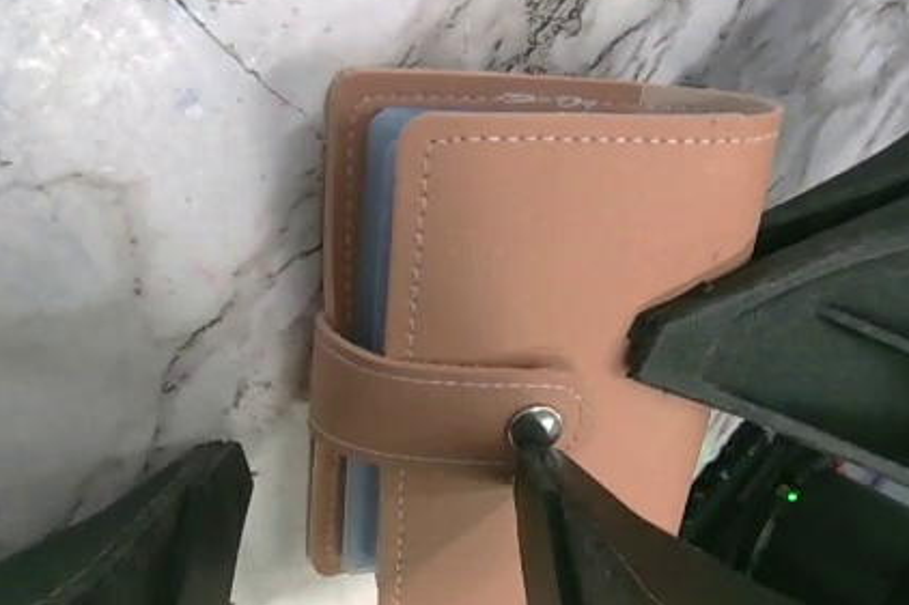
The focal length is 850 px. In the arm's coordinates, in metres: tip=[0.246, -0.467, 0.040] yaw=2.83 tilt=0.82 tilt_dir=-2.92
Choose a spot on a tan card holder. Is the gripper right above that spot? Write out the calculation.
Tan card holder: at (565, 205)
Going straight down, the gripper lands at: (375, 462)
Offset right in the image ≈ 0.029 m
Offset up in the image ≈ 0.043 m
Image right, in the arm's axes = (cos(yaw), sin(yaw)) = (cos(2.83), sin(2.83)) = (-0.952, 0.307)
Image up, in the arm's axes = (-sin(yaw), cos(yaw)) = (-0.307, -0.952)
Move = offset right · image right + offset up · image up = 0.029 · (-0.952, 0.307) + 0.043 · (-0.307, -0.952) = (-0.041, -0.032) m
New position = tip + move = (0.246, -0.467) + (-0.041, -0.032) = (0.205, -0.499) m
Distance to move = √((-0.041)² + (-0.032)²) = 0.052 m
Lined up (within 0.02 m)? 0.052 ≥ 0.02, so no
